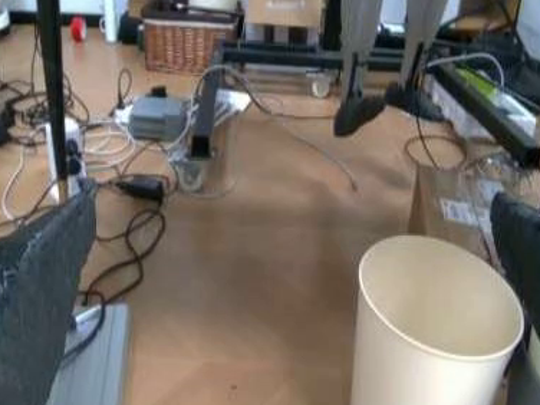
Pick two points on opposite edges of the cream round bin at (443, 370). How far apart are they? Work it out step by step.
Physical span ≈ 19.8 cm
Opposite edges: (353, 365), (502, 374)
Span in the image = √((502 - 353)² + (374 - 365)²) = 149 px
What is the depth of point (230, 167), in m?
1.507
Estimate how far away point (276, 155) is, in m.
1.581
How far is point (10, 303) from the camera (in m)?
0.081
